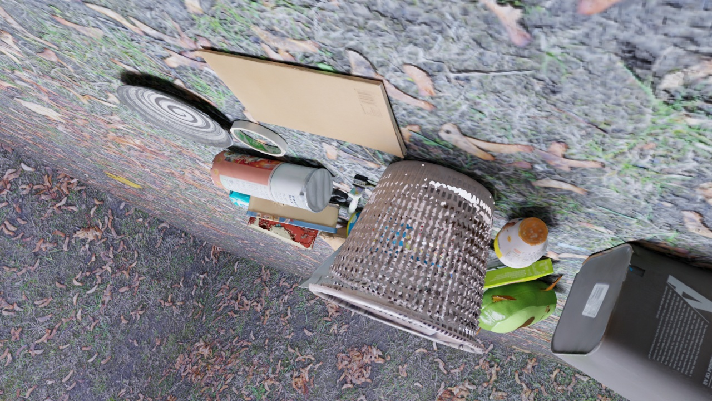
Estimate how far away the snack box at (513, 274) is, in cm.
85.6
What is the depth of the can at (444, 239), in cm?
78.0
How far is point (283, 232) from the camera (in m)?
1.250
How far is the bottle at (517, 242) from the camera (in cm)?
67.0
